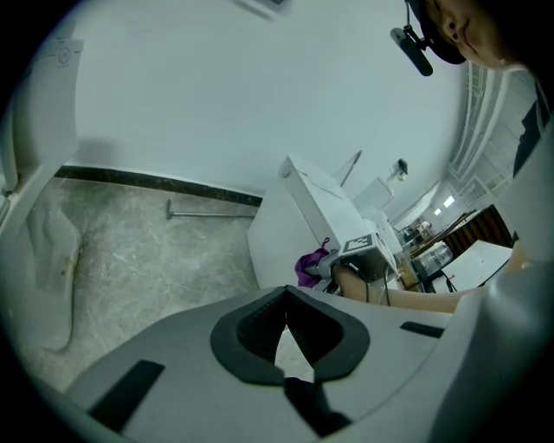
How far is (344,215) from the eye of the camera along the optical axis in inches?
17.71

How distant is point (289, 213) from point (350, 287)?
0.31 meters

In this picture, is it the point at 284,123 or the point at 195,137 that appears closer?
the point at 195,137

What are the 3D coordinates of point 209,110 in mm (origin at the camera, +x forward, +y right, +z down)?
(414, -313, -473)

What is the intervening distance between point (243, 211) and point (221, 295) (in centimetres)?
55.5

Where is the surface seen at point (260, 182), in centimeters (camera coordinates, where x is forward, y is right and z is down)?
(84.3, -14.9, -25.4)

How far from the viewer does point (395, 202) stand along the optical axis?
6.661 feet

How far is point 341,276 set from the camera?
198 mm

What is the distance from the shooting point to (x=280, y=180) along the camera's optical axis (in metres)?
0.50

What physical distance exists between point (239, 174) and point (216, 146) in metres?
0.21

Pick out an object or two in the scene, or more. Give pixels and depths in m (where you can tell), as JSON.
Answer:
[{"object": "toilet", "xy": [50, 277]}, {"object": "cloth", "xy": [305, 278], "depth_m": 0.300}]

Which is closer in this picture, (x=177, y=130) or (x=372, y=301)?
(x=372, y=301)

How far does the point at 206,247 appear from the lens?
0.58 m

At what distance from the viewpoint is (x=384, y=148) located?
878 millimetres

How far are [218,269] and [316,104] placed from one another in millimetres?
940

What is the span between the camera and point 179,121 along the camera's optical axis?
397 millimetres

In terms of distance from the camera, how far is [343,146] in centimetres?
78.5

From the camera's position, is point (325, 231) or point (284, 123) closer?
point (325, 231)
